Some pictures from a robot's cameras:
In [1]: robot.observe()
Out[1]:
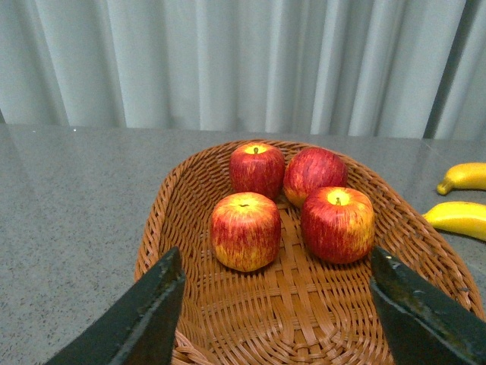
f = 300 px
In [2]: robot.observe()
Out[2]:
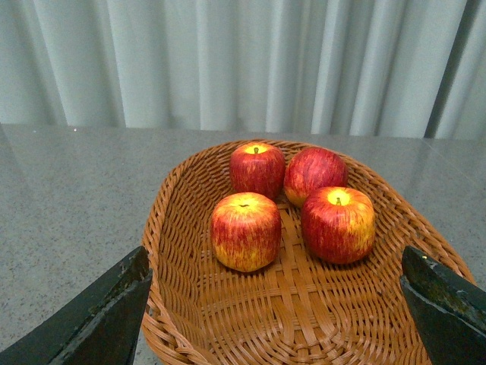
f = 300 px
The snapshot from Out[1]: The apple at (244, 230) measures 63mm across.
